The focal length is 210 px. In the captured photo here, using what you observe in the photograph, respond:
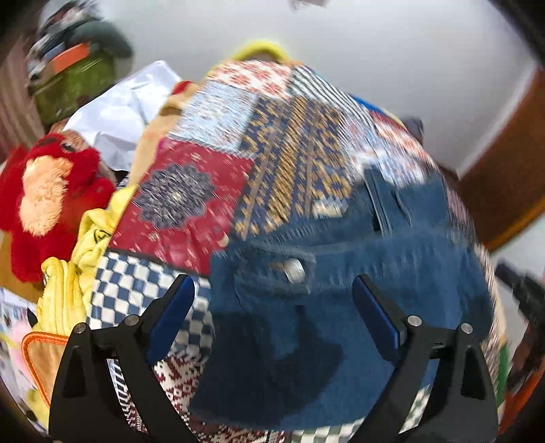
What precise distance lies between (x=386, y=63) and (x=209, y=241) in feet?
4.558

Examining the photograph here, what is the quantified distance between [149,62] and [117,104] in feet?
2.818

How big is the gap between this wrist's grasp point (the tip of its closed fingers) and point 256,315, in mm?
78

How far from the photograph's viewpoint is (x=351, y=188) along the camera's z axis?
28.3 centimetres

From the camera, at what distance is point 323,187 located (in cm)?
28.2

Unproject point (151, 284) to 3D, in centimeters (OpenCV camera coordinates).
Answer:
(-12.7, 6.9, 18.9)

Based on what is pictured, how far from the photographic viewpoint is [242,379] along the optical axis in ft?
0.478

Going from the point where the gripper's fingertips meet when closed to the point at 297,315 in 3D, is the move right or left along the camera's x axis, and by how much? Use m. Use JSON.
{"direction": "right", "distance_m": 0.025}

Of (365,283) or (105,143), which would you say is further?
(105,143)

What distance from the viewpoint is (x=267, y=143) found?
34.1cm

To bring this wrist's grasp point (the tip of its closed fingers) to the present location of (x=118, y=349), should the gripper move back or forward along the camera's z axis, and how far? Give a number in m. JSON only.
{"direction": "back", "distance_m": 0.084}

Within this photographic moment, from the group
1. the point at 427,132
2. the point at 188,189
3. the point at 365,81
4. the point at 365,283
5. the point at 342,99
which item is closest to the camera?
the point at 365,283

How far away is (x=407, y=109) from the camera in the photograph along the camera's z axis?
1.105 metres

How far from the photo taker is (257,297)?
7.54 inches

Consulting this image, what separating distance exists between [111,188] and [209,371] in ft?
1.100

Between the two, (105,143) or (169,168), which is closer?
(169,168)

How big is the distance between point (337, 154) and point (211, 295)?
0.297 metres

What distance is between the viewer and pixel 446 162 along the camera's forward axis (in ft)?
4.781

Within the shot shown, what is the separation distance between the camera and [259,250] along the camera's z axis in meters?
0.218

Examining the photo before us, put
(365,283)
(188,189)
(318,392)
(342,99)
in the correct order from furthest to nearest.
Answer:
(342,99)
(188,189)
(318,392)
(365,283)

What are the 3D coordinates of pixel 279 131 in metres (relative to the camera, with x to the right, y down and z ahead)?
(0.016, -0.158, 0.352)

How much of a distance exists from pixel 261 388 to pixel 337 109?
497 millimetres

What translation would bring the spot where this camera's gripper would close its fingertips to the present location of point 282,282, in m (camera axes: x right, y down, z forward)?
(0.012, 0.024, 0.059)

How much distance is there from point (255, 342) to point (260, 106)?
38.6cm

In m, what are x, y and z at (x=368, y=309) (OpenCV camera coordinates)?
(0.046, 0.043, 0.085)

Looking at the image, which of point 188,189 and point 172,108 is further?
point 172,108

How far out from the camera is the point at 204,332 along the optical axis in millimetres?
184
